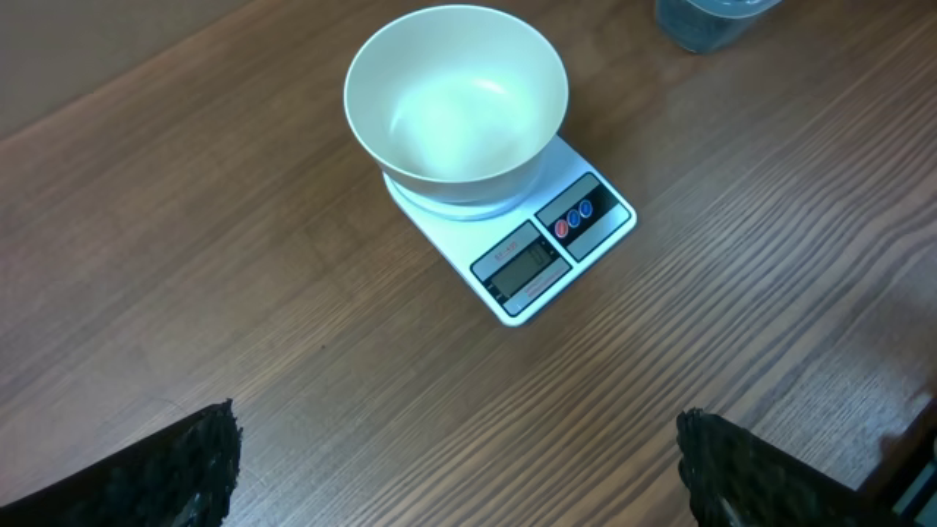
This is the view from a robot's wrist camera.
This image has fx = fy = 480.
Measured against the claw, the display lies right.
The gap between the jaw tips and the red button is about 32.2 cm.
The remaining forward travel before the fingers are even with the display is 28.3 cm.
